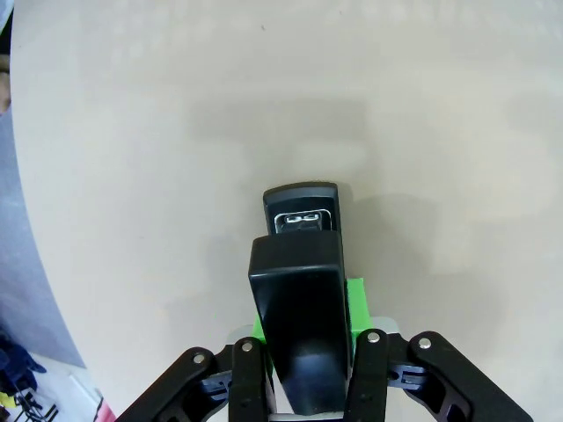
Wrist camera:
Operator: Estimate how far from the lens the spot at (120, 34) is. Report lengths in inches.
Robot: 5.0
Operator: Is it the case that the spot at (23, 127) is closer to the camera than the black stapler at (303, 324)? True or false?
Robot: False.
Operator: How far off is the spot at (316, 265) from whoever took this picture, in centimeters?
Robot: 8.7
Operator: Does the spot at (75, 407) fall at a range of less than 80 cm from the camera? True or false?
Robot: False.
